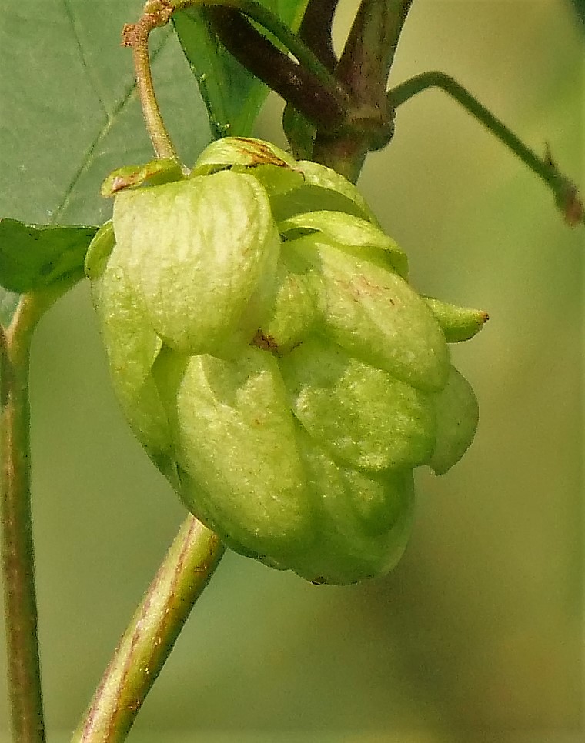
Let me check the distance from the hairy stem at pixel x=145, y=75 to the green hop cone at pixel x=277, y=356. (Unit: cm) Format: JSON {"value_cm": 2.3}
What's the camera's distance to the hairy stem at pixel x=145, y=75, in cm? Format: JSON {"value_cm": 9.8}
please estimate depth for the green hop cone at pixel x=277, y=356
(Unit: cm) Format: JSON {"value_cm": 9.0}
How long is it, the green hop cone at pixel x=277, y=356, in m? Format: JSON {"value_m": 0.029}
